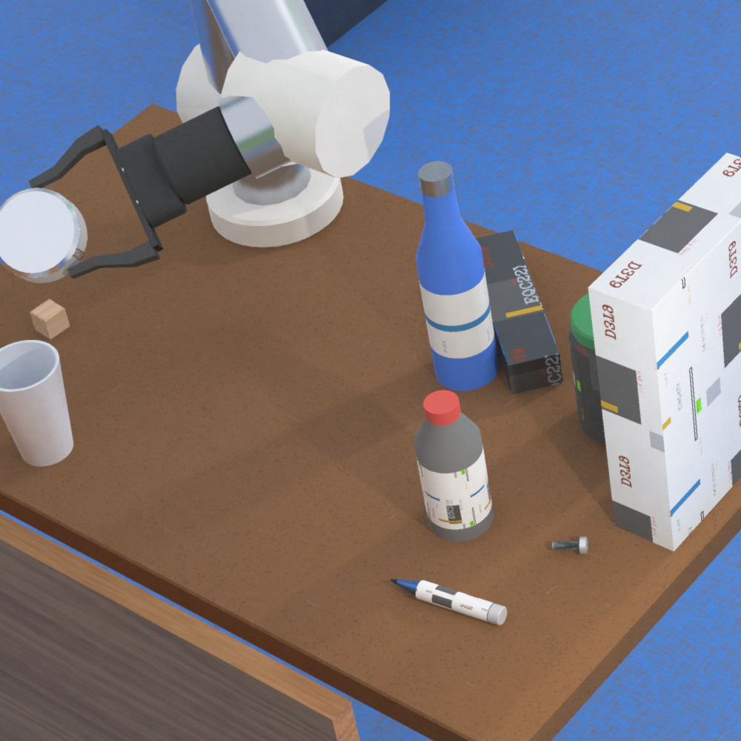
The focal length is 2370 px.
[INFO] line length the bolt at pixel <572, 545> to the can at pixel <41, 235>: 0.57 metres
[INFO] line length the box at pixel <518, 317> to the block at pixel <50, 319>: 0.47 metres
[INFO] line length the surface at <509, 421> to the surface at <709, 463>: 0.23 metres
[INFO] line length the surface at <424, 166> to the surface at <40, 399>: 0.41 metres
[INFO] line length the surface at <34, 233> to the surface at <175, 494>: 0.28 metres
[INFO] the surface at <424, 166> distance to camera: 2.09 metres
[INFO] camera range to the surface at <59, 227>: 2.19 metres
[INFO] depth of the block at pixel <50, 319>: 2.34 metres
